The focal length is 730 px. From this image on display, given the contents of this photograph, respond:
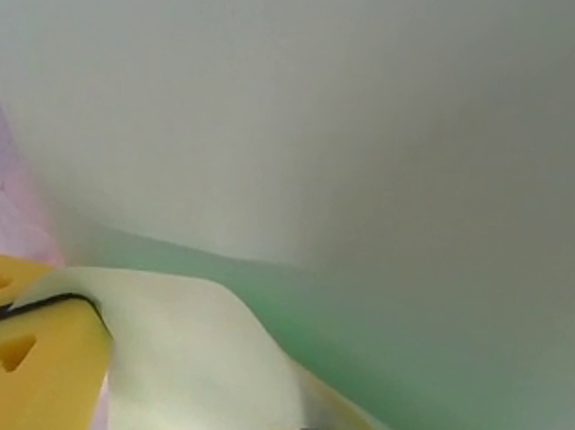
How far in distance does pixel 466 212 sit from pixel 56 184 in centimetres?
7.4

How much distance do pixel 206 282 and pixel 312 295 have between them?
1.7cm

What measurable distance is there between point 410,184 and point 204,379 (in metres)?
0.052

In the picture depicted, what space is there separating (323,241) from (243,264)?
15mm

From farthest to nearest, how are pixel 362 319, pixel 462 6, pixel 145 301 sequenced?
1. pixel 145 301
2. pixel 362 319
3. pixel 462 6

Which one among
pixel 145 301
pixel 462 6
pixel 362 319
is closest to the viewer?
pixel 462 6

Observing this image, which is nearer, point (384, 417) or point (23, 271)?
point (384, 417)

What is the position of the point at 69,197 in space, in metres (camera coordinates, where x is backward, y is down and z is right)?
(-0.112, -0.003, -0.033)

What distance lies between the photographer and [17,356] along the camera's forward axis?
0.103 m

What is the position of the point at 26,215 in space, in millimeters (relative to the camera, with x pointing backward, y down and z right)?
(-131, 0, -46)

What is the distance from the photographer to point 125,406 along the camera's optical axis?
4.73 inches

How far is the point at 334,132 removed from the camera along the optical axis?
0.067m

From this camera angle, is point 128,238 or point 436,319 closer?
point 436,319

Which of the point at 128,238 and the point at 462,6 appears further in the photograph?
the point at 128,238

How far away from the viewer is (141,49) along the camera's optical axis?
82mm

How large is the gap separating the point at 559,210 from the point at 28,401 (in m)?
0.073

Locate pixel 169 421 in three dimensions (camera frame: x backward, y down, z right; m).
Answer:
(-0.115, 0.032, -0.018)

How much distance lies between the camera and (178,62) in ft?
0.256

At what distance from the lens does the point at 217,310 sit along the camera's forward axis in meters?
0.092

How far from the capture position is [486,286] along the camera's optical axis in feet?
0.203

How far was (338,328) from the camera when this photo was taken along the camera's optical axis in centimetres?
7.9

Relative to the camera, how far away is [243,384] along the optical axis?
96mm
